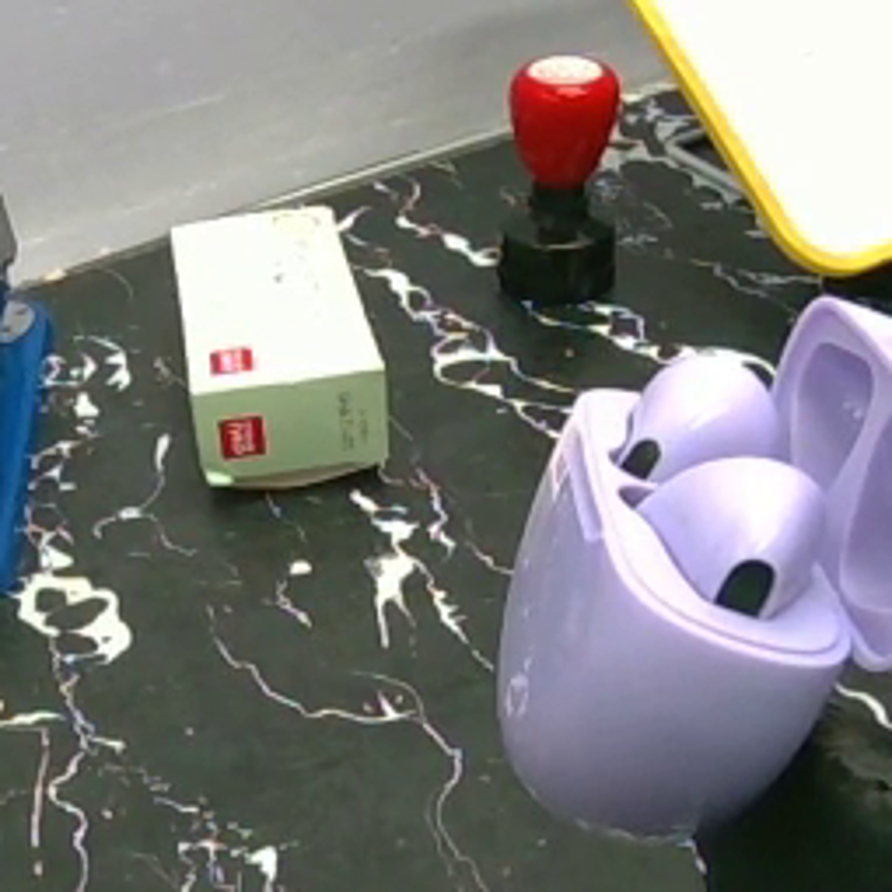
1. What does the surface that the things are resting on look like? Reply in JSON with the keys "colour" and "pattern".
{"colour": "black", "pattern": "white marble-like veins"}
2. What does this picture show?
An open lilac earbud case holding two earbuds, a small pale box with red labels, a red-handled stamp, and partly visible blue and yellow-edged white objects sit on or above a black marbled surface.
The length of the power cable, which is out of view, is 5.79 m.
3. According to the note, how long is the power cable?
The power cable is 5.79 m long.
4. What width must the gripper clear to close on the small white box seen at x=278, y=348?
About 53 mm.
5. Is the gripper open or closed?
It can't be determined, because no gripper is clearly visible in the photo.
